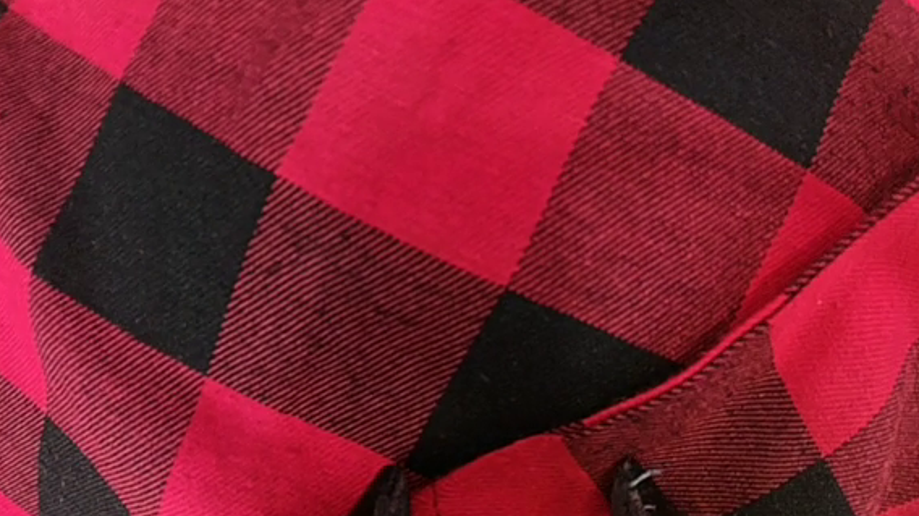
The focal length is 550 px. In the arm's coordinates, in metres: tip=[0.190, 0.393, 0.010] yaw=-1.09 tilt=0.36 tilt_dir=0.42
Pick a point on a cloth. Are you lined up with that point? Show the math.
Cloth: at (497, 157)
Going straight down, the gripper lands at: (509, 486)
Offset right in the picture ≈ 0.000 m
Offset up in the picture ≈ 0.060 m
Picture right, in the arm's axes = (cos(yaw), sin(yaw)) = (cos(-1.09), sin(-1.09)) = (0.462, -0.887)
Picture up, in the arm's axes = (-sin(yaw), cos(yaw)) = (0.887, 0.462)
Move = offset right × picture right + offset up × picture up = 0.000 × (0.462, -0.887) + 0.060 × (0.887, 0.462) = (0.053, 0.028) m
New position = tip + move = (0.190, 0.393) + (0.053, 0.028) = (0.243, 0.421) m
Length of the move = √(0.053² + 0.028²) = 0.060 m
Lined up (within 0.02 m)? 0.060 ≥ 0.02, so no
